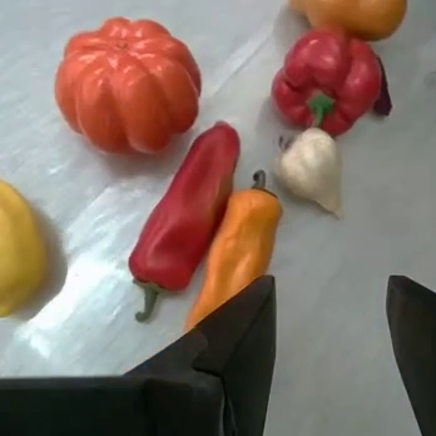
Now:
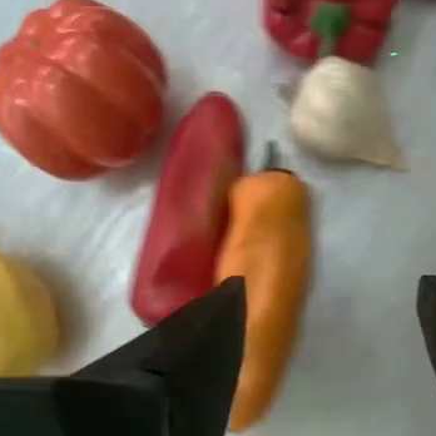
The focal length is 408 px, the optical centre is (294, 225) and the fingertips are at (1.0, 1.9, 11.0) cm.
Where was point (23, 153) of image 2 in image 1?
[75, 118]
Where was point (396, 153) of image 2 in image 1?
[338, 205]
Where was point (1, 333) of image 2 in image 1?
[17, 257]
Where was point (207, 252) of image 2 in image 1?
[204, 236]
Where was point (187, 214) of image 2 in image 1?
[196, 203]
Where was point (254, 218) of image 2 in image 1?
[247, 220]
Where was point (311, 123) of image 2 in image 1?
[298, 167]
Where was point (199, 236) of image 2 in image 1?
[201, 222]
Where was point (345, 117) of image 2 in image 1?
[322, 170]
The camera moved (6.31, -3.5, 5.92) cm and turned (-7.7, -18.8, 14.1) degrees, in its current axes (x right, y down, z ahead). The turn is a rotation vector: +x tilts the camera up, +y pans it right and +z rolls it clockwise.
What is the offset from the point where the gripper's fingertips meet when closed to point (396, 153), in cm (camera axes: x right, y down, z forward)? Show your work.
In image 1: (338, 205)
Lens distortion: small
Without the rotation = (338, 205) rotated by (7.7, 18.8, -14.1) degrees = (470, 116)
Disparity in x = 470 − 396 = 74 px
Pixels from centre = 470 − 294 = 176 px
Depth = (focal length × move right − pixels from centre × move ahead) / disparity = (408 × 6.31 − 176 × 5.92) / 74 = (2574.48 − 1041.92) / 74 = 1532.56 / 74 = 20.7 cm
Right of the camera = (x − centre x) × depth / focal length = (396 − 294) × 20.7 / 408 = 5.2 cm
Down from the camera = (y − centre y) × depth / focal length = (153 − 225) × 20.7 / 408 = -3.7 cm
From the fingertips = (right, down, depth) − fingertips = (5.2, -3.7, 20.7) − (1.0, 1.9, 11.0) = (4.2, -5.6, 9.7) cm
Is that point where the fingertips would close? no
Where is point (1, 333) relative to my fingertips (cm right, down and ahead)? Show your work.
In image 1: (17, 257)
Lens distortion: small
Without the rotation = (17, 257) rotated by (7.7, 18.8, -14.1) degrees = (189, 243)
Disparity in x = 189 − 1 = 188 px
Pixels from centre = 189 − 294 = -105 px
Depth = (focal length × move right − pixels from centre × move ahead) / disparity = (408 × 6.31 − (-105) × 5.92) / 188 = (2574.48 − (-621.6)) / 188 = 3196.08 / 188 = 17.0 cm
Right of the camera ≈ -12.4 cm
Down from the camera ≈ 4.6 cm
From the fingertips = (right, down, depth) − fingertips = (-12.4, 4.6, 17.0) − (1.0, 1.9, 11.0) = (-13.4, 2.7, 6.0) cm
Is that point where the fingertips would close? no
